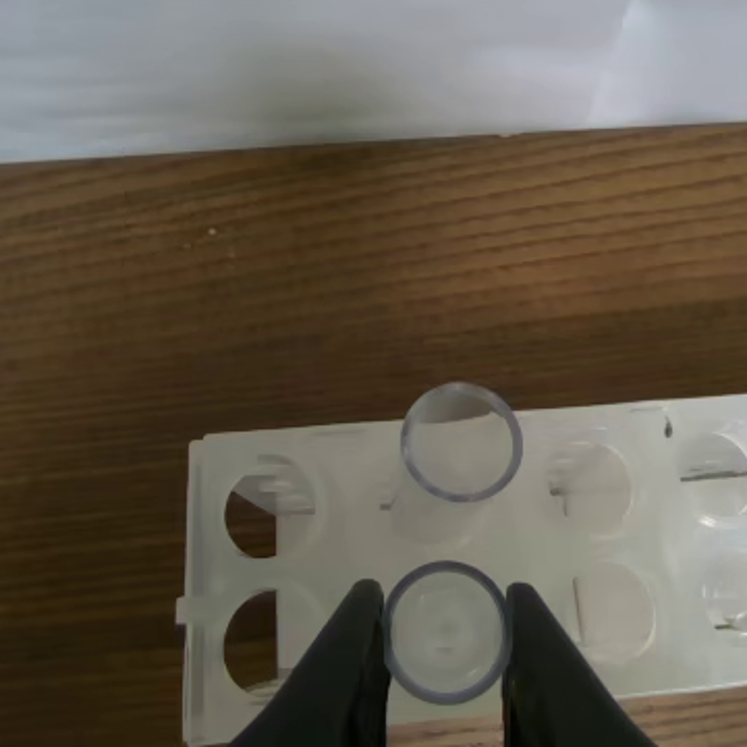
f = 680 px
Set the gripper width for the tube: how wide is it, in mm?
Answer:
15 millimetres
